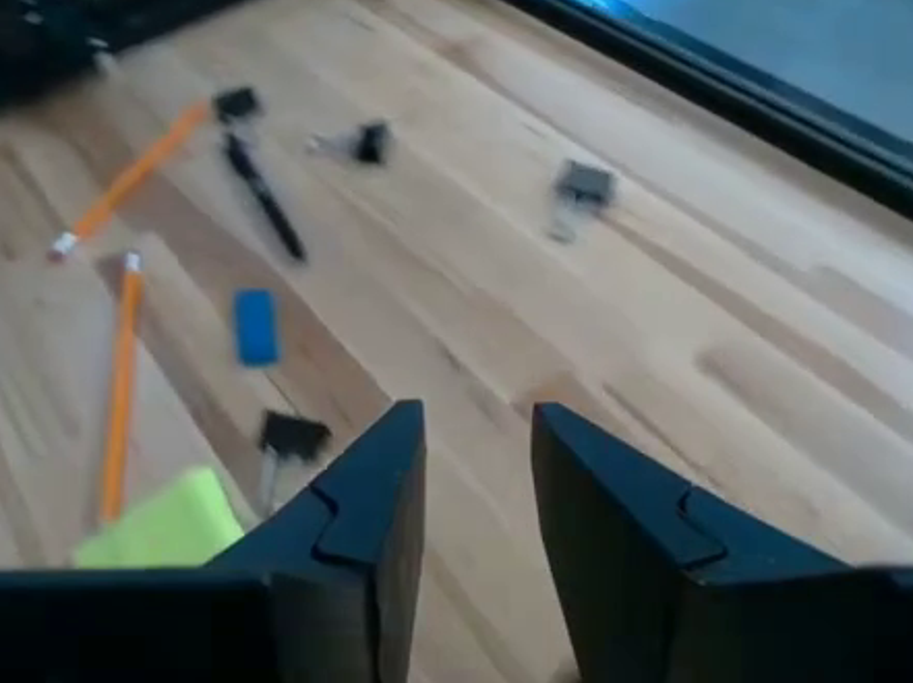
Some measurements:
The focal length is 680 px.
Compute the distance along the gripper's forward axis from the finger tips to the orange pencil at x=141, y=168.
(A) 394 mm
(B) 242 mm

A

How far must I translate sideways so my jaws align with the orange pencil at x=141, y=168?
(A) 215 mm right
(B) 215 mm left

B

